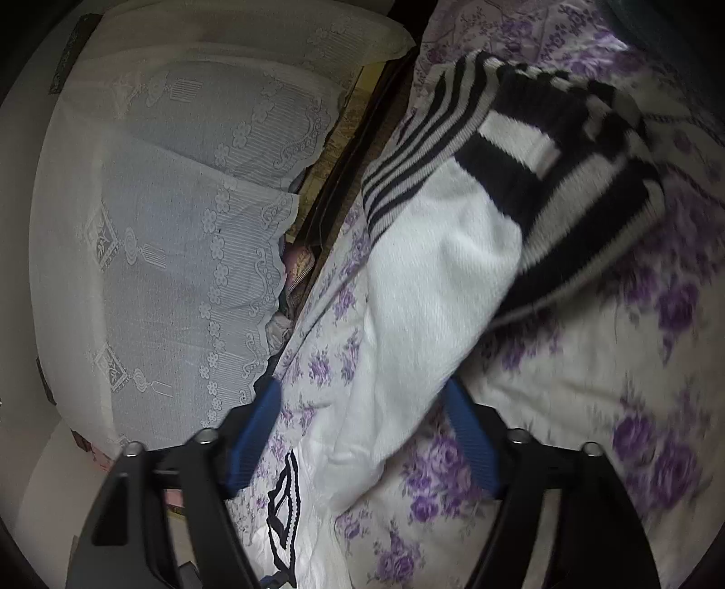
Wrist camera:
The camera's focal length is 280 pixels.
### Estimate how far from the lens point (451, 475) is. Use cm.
12.5 centimeters

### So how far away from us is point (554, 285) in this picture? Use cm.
8.9 centimeters

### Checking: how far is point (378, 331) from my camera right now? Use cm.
16.6 centimeters

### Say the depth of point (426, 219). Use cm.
14.8 centimeters

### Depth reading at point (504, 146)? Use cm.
9.6 centimeters

